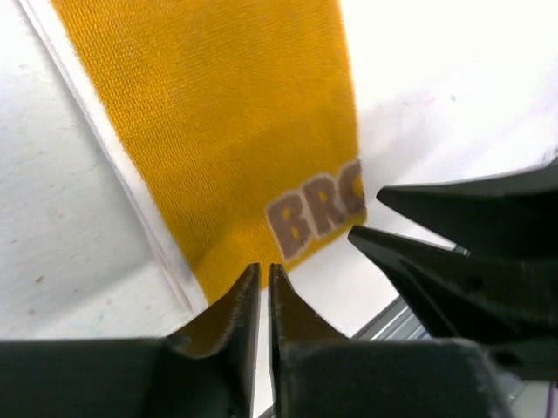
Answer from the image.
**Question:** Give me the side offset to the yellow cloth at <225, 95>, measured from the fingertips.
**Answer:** 1.8 cm to the left

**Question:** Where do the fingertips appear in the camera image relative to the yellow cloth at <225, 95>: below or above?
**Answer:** below

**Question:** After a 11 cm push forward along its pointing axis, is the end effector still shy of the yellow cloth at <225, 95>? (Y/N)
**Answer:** N

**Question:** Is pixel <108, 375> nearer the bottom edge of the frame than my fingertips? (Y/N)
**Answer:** Y

